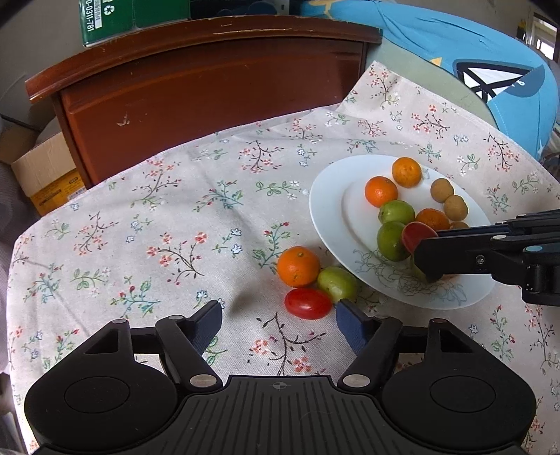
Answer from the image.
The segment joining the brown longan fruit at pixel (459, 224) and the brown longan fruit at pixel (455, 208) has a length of 3.5 centimeters.
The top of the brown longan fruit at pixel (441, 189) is 2.7 centimeters above the table.
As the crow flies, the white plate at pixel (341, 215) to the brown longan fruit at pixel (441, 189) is 12.4 centimeters.
